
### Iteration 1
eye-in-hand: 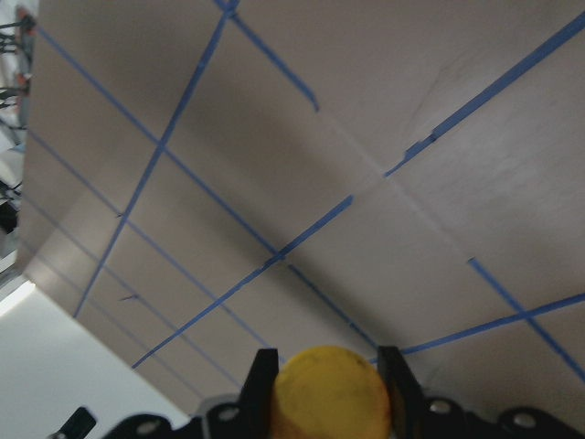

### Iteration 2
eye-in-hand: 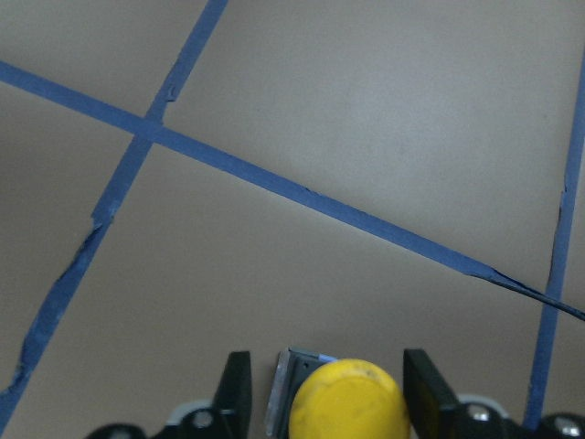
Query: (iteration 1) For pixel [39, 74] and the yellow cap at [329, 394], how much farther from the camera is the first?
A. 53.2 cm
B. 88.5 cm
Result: A.
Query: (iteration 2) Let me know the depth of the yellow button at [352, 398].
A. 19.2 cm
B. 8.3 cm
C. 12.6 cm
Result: C.
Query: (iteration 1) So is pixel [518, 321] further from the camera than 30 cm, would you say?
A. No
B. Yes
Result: B.
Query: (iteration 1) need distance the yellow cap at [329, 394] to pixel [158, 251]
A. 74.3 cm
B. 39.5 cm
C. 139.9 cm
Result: A.
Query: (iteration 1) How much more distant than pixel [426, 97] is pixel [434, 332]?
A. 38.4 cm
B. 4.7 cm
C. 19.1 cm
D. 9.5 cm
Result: C.
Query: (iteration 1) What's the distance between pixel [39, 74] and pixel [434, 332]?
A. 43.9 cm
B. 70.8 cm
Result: B.
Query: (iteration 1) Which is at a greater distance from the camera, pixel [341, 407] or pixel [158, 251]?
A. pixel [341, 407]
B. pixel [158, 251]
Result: B.
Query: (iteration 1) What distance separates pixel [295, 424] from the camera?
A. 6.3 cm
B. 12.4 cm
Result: B.
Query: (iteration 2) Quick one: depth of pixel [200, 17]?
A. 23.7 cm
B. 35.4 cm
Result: A.
